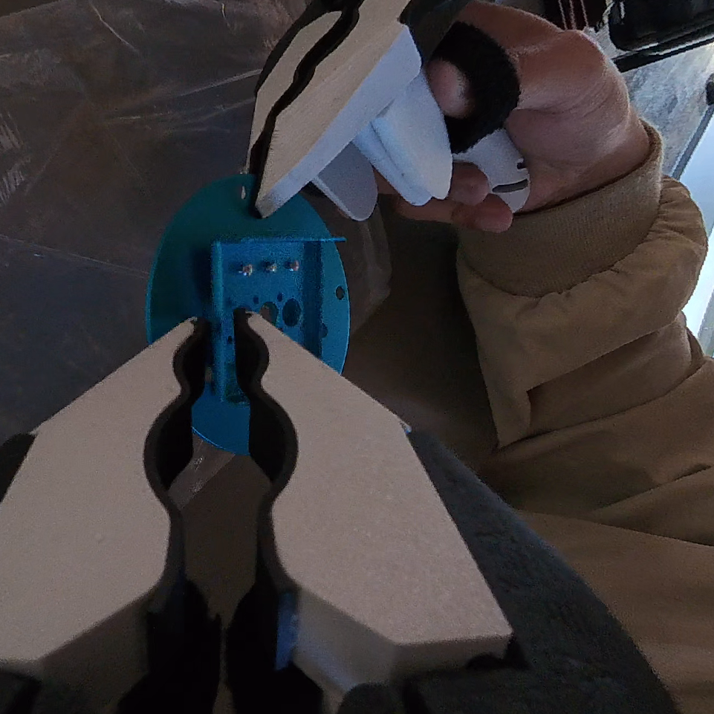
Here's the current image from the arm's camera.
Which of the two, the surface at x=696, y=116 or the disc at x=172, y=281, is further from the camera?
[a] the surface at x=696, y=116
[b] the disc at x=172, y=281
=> a
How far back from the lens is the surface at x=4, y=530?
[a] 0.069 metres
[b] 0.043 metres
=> a
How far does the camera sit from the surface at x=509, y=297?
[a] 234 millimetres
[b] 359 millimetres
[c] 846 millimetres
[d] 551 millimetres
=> b
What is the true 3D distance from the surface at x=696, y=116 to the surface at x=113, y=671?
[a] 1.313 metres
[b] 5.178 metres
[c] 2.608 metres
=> b
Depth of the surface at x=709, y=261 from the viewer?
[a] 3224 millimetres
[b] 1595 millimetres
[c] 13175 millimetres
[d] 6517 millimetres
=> a
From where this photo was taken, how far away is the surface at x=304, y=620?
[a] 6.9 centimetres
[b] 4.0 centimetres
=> a
